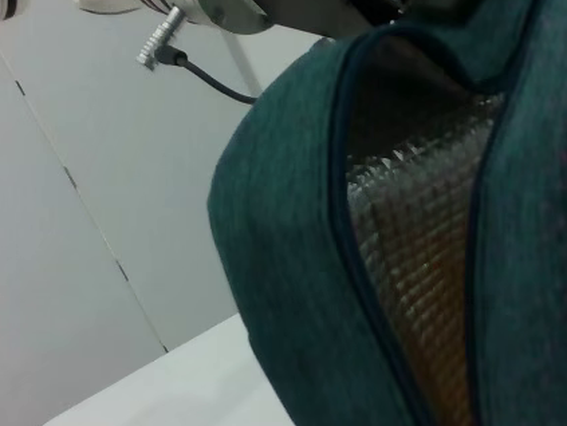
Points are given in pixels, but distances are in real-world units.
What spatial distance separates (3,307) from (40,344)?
0.082 metres

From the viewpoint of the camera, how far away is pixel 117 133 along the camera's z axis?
3.850 ft

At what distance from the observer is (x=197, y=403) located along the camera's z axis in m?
0.589

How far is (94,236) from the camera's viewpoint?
1205mm

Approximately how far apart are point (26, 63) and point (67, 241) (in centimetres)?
26.0

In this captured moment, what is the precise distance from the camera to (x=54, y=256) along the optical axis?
120.0cm

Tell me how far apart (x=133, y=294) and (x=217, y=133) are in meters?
0.276

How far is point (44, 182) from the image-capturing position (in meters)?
1.172

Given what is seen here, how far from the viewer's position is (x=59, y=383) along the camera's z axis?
1270mm

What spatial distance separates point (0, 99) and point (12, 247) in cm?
21.6

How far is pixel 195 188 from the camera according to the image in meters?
1.210

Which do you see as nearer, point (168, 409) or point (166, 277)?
point (168, 409)

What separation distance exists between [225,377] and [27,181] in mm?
665

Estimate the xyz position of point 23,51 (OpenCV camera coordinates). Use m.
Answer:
(-0.361, -0.224, 1.136)

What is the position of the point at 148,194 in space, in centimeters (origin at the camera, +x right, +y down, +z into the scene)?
(-19.9, -2.7, 119.0)

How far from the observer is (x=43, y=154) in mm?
1163

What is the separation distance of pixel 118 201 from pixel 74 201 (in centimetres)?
6.7

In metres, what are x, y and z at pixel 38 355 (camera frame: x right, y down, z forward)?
(-0.383, 0.223, 1.253)

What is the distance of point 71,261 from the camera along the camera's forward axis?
3.951ft
